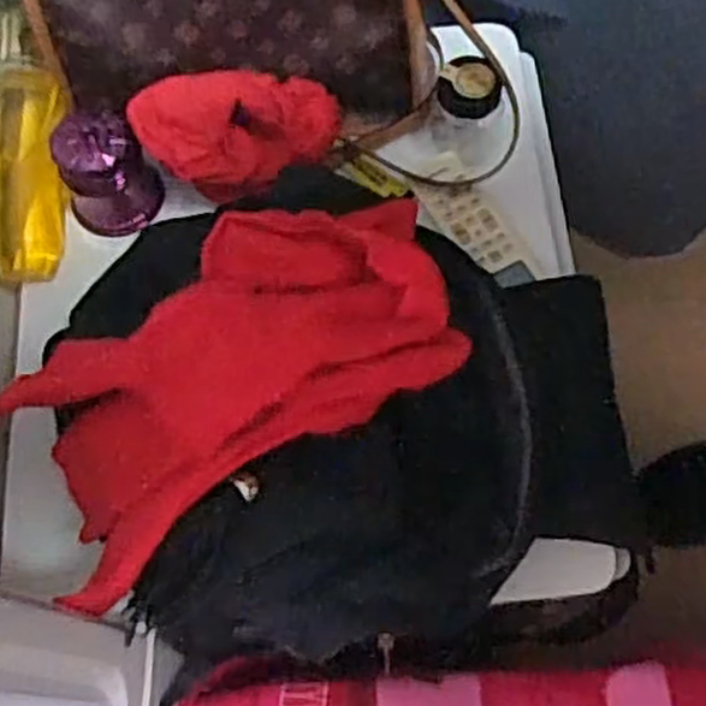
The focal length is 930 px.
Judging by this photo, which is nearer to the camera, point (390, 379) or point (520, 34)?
point (390, 379)

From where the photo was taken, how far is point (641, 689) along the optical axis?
0.54 metres

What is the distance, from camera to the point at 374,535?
497 millimetres

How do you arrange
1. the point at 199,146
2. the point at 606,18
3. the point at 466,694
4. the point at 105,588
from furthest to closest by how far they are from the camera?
the point at 606,18
the point at 199,146
the point at 466,694
the point at 105,588

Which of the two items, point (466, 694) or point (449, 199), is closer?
point (466, 694)

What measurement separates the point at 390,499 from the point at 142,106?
31.6 centimetres

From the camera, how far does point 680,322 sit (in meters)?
1.16

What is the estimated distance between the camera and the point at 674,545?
1.02 metres

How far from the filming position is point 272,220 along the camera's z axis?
49.5cm

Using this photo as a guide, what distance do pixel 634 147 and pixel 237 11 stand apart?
1.311 feet

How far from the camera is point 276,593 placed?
18.95 inches

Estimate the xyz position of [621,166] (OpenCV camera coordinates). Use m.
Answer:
(0.252, -0.175, 0.865)

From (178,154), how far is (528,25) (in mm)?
318

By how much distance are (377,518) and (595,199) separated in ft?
1.73

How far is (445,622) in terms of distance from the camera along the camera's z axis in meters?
0.51

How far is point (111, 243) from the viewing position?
689mm

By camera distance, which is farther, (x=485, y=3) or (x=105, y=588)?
(x=485, y=3)

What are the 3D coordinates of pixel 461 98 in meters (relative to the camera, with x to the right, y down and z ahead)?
(0.077, -0.181, 0.653)

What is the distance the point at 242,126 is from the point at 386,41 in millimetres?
121

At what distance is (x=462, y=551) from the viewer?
522mm

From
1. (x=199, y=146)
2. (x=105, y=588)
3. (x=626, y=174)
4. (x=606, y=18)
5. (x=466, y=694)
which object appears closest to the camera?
(x=105, y=588)

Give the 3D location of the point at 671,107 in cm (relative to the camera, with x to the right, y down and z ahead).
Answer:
(27.3, -21.0, 78.6)

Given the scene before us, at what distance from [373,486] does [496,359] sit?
14.6 cm
